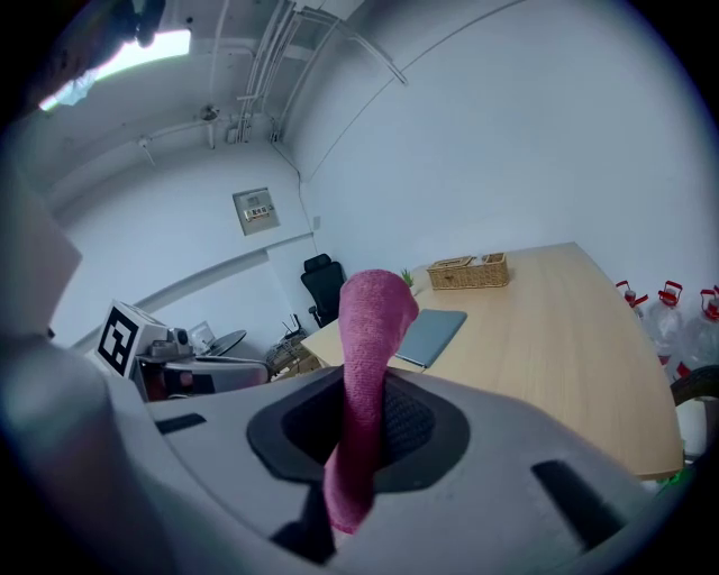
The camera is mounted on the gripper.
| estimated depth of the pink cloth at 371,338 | 0.09 meters |
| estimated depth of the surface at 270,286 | 2.05 meters |
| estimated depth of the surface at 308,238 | 2.36 meters |
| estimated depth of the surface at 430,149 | 0.90 meters |
